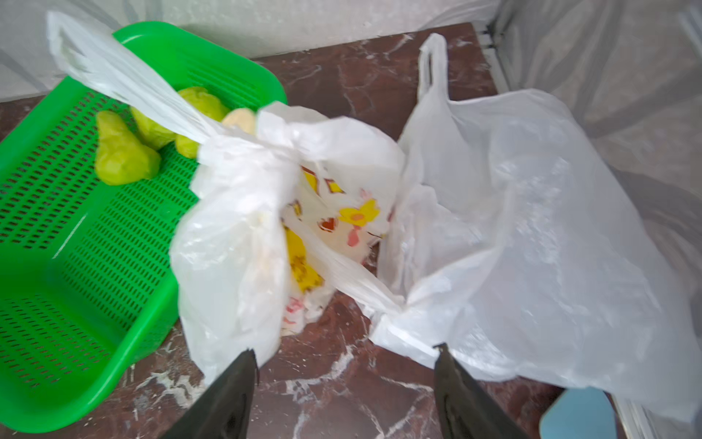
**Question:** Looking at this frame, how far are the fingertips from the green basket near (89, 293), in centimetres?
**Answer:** That's about 40.0 cm.

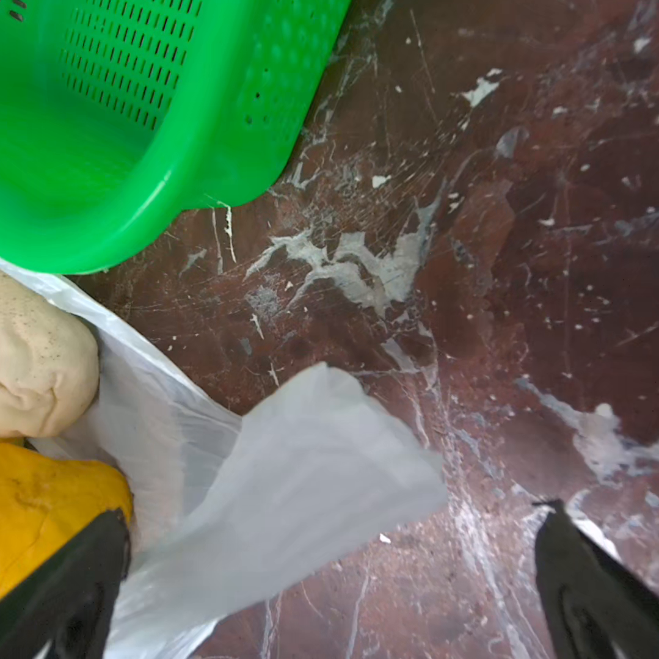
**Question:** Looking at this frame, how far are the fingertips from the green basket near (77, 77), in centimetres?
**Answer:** That's about 28.1 cm.

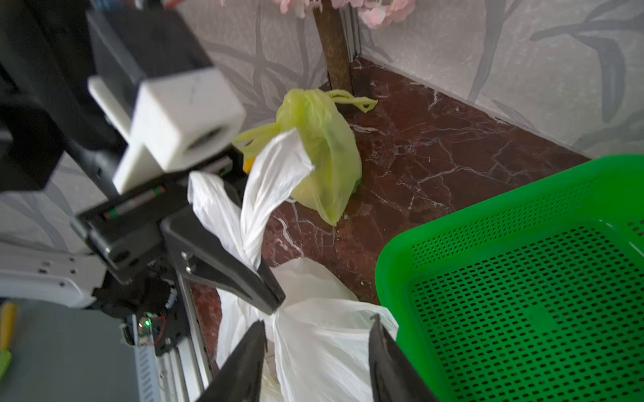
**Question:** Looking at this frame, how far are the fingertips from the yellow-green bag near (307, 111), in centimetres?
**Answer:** That's about 34.2 cm.

